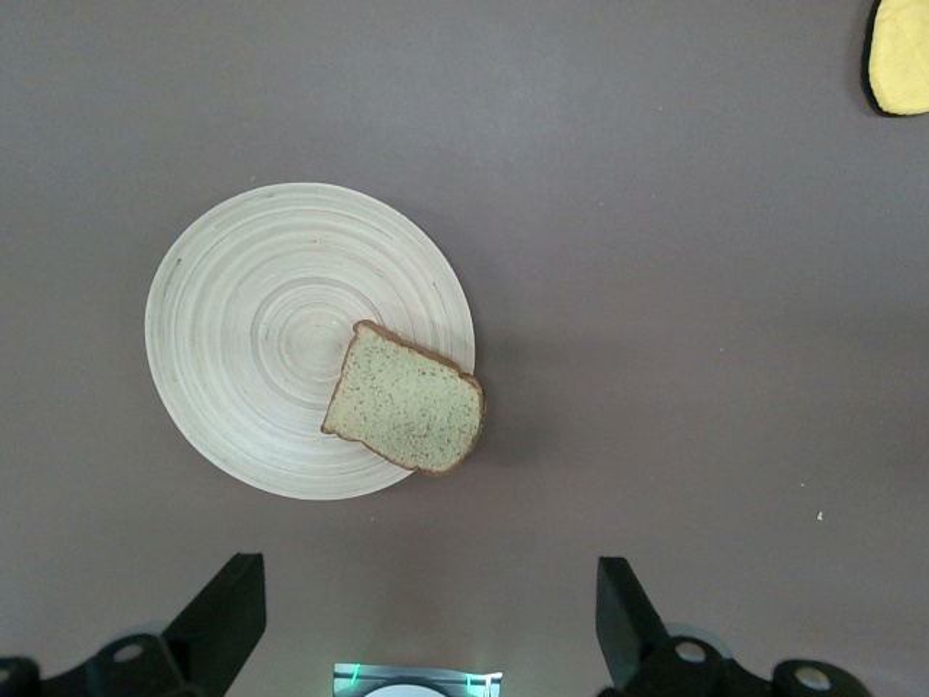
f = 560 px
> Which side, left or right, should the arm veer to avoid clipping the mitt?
Left.
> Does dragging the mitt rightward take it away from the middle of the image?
Yes.
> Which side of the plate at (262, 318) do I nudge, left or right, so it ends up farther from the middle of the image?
Right.
